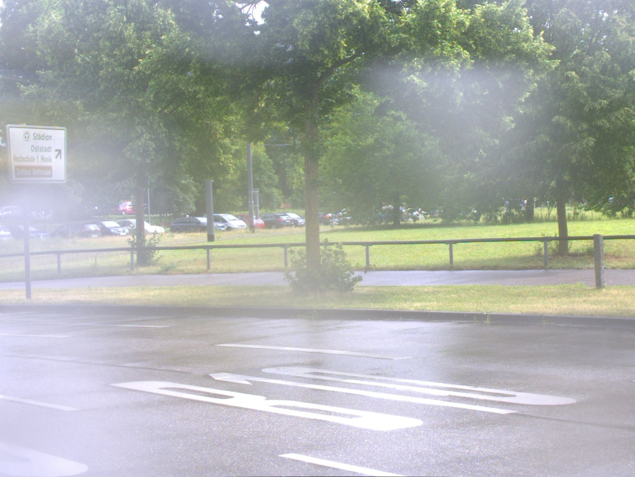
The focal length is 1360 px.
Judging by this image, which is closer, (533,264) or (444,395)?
(444,395)

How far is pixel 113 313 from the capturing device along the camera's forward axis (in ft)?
79.9

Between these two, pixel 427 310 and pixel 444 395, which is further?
pixel 427 310

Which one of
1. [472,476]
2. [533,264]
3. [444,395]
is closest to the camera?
[472,476]

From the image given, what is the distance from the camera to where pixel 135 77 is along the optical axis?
35008mm

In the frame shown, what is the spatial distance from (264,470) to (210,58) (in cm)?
1712

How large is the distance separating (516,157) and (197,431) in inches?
809

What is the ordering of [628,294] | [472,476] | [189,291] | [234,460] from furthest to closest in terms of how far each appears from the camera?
[189,291]
[628,294]
[234,460]
[472,476]

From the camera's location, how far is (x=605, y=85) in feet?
93.7

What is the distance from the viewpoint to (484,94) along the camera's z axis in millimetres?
24810

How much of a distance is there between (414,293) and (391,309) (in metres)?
3.32

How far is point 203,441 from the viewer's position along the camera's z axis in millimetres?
9381

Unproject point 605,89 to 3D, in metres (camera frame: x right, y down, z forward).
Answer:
(6.08, -3.11, 28.61)

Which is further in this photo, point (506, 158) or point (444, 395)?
point (506, 158)

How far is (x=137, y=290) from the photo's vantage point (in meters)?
28.6

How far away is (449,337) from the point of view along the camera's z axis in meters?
16.9

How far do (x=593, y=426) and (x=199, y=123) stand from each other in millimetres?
29353

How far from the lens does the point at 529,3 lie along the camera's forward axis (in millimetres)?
24161

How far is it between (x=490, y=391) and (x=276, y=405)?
1841 millimetres

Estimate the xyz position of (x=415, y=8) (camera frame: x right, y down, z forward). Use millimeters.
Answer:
(1759, -4099, 24397)

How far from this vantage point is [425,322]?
20119 millimetres

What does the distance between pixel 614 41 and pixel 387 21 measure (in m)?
10.2

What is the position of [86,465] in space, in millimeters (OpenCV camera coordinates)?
(-1428, 1388, 8415)
